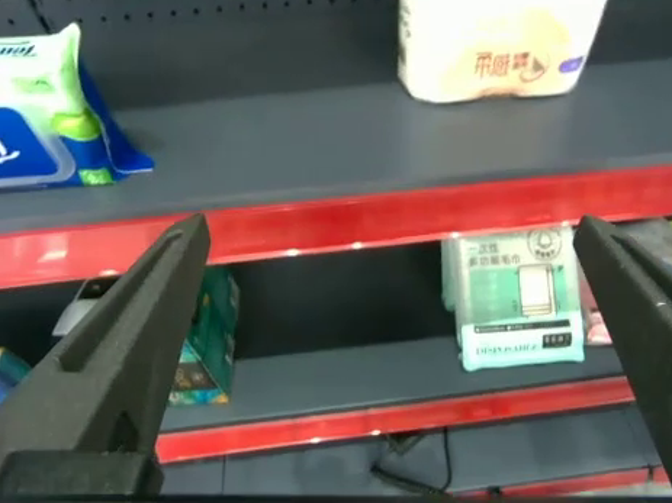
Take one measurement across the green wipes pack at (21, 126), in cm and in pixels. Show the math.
True size: about 9.8 cm
Edge pixels: (18, 37), (24, 185)
Apparent size = sqrt((24 - 18)^2 + (185 - 37)^2) = 148 px
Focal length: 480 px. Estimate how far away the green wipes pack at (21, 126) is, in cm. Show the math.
Distance = focal length * true size / apparent size = 480 * 9.8 / 148 = 31.8 cm
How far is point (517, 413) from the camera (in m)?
0.67
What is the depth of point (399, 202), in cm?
32.7
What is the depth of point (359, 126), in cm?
37.8
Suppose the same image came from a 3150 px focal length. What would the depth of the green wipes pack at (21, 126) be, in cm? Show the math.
Distance = focal length * true size / apparent size = 3150 * 9.8 / 148 = 208.6 cm
